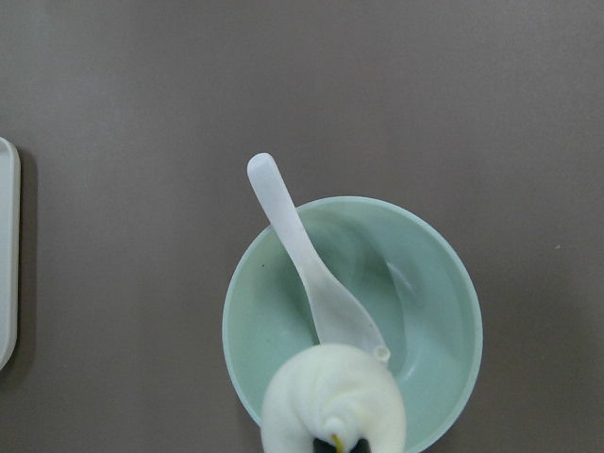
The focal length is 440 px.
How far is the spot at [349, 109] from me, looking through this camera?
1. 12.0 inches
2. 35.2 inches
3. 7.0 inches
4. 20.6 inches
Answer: 1
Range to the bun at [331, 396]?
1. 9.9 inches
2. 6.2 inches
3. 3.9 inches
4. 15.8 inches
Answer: 2
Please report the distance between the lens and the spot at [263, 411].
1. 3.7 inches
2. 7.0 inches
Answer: 2
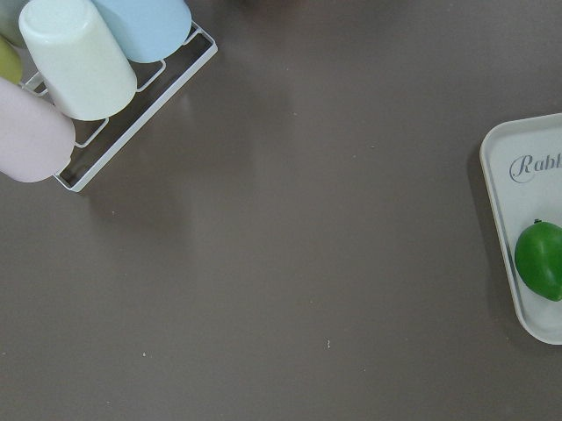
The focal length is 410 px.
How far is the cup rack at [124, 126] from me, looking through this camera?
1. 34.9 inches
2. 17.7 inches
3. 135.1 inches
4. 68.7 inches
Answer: 2
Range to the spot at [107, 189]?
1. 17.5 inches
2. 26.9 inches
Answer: 1
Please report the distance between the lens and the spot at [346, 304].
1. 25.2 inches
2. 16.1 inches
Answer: 2
